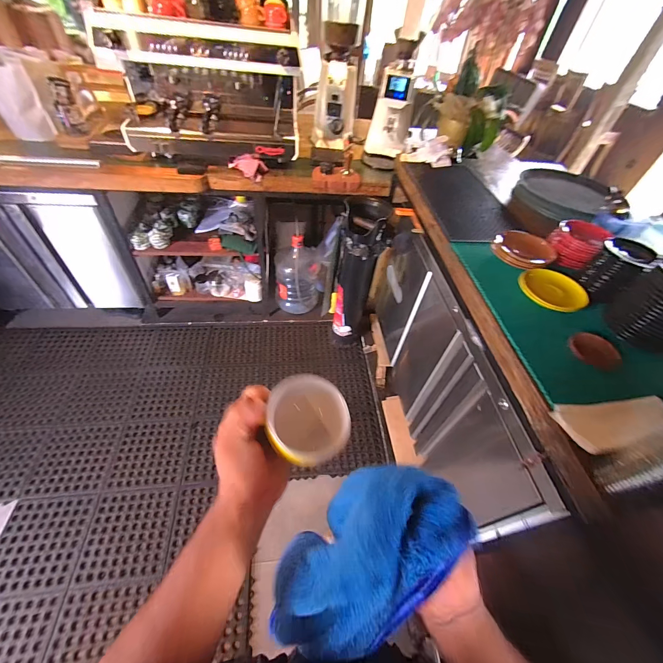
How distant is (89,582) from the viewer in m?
1.124

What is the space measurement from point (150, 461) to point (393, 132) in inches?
79.28

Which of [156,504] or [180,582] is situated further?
[156,504]

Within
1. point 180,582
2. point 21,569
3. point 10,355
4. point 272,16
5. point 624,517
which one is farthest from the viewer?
point 10,355

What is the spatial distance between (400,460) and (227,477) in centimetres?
126.8

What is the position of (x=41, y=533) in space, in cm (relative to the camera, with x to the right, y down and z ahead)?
(-112.9, 78.5, 119.8)

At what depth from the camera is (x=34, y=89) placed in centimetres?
130.4

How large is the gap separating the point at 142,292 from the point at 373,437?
1560 millimetres

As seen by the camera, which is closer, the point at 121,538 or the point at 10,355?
the point at 121,538

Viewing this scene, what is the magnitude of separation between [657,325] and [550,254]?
291mm

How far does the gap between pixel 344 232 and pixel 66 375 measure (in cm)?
167.5

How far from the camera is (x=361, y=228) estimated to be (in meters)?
1.381

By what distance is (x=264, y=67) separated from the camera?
118.1 cm

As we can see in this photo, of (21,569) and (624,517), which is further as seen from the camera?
(21,569)

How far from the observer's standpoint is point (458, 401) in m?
1.007

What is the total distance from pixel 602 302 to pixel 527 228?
496 mm

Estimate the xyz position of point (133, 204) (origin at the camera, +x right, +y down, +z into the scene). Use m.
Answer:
(-1.061, -0.681, 1.645)

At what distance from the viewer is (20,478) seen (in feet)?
4.493

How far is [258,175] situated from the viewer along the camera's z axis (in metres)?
1.337

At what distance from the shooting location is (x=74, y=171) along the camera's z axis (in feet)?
4.386

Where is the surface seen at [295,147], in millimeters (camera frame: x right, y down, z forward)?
(-157, -810, 1352)

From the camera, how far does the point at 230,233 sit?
1.613m

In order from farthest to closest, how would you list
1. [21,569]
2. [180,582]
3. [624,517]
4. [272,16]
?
1. [272,16]
2. [21,569]
3. [624,517]
4. [180,582]
